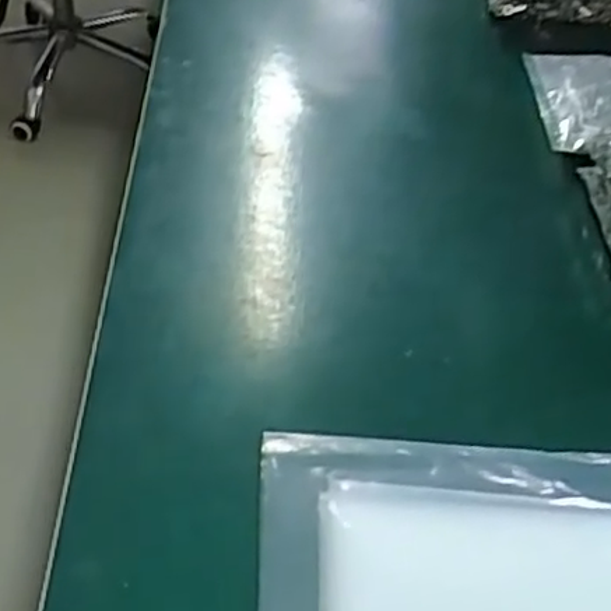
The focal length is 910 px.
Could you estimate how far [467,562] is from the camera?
504mm

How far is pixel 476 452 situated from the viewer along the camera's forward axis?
562 mm

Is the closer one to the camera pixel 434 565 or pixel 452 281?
pixel 434 565

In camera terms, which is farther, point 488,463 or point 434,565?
point 488,463

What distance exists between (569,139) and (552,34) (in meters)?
0.250

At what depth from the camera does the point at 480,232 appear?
71.0 cm

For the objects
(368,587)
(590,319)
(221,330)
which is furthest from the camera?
(590,319)

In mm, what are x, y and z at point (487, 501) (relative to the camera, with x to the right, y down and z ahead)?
(105, 113, 534)

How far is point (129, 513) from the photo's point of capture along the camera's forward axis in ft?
1.744

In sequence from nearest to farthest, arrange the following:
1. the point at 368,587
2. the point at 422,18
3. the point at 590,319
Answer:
the point at 368,587, the point at 590,319, the point at 422,18

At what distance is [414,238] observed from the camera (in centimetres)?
69.6

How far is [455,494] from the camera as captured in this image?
53.5 centimetres

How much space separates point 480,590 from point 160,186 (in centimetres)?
42.2

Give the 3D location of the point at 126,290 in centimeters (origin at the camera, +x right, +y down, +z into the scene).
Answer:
(-13.0, -1.1, 65.7)

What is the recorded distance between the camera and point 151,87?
854 millimetres

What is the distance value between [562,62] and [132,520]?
63.4 cm

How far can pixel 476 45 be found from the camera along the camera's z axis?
1002mm

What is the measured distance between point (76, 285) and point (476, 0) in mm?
1185

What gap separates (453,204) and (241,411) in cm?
26.2

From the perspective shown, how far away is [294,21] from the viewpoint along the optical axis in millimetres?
967

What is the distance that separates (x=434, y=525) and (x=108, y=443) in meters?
0.204

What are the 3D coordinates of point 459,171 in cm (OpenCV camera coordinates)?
(13.2, -11.5, 77.8)

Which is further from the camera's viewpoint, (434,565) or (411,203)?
(411,203)
